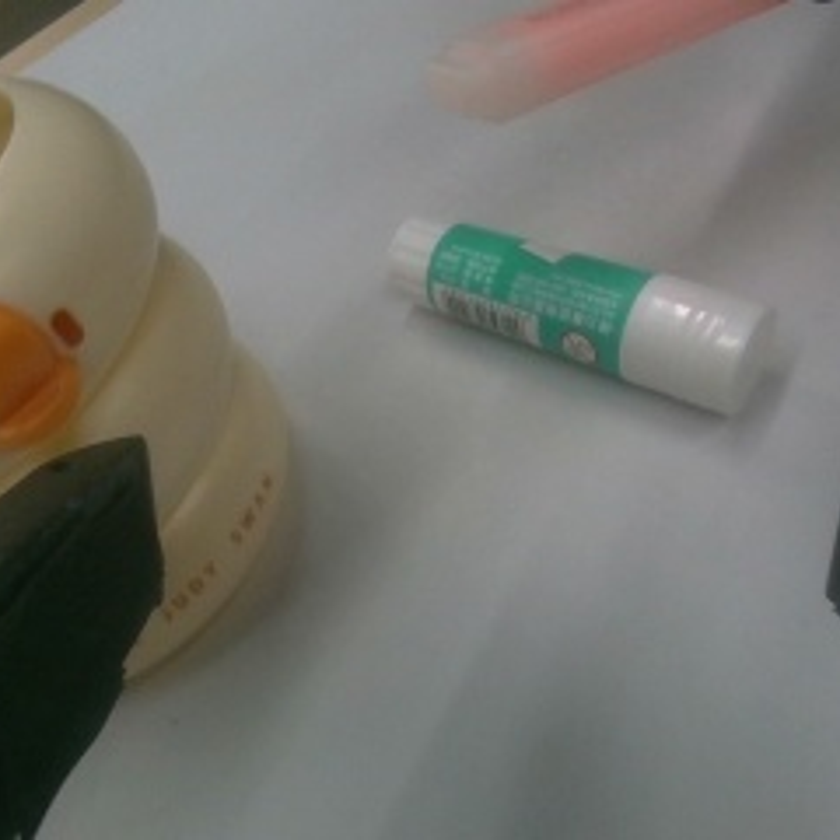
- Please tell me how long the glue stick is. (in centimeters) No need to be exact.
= 10
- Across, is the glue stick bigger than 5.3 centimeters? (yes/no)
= no
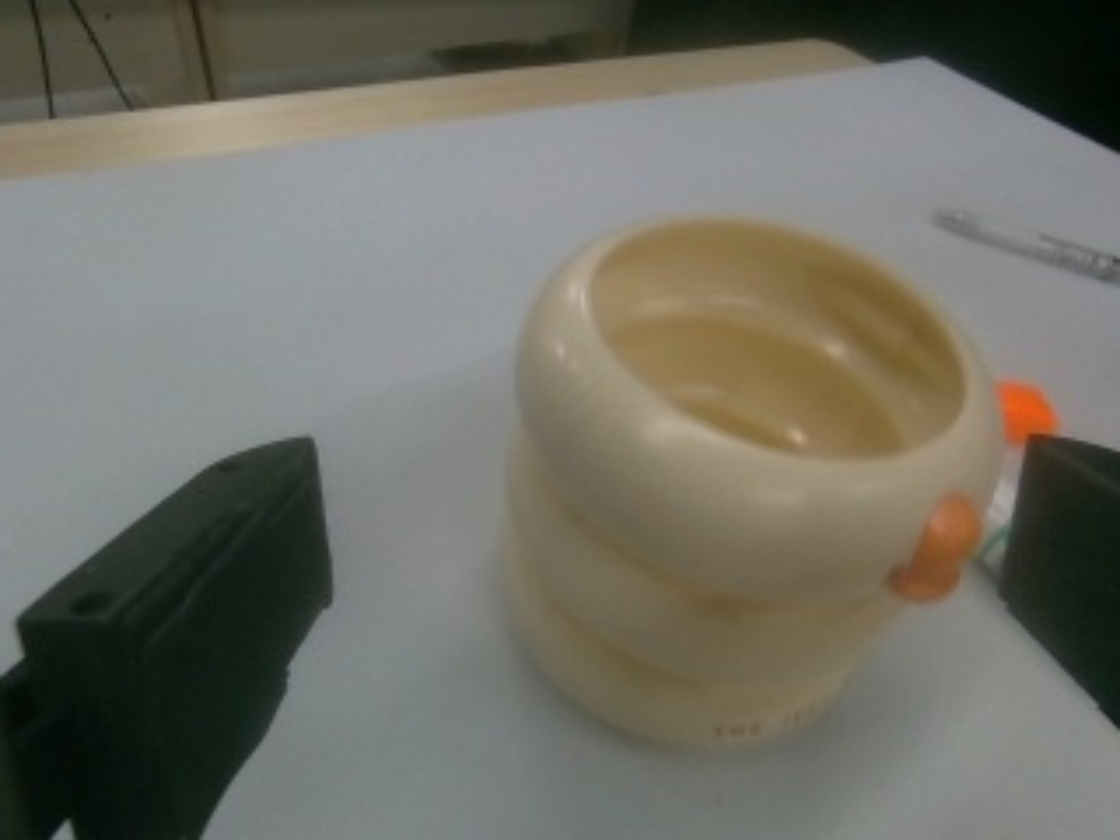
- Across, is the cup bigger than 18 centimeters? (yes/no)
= no
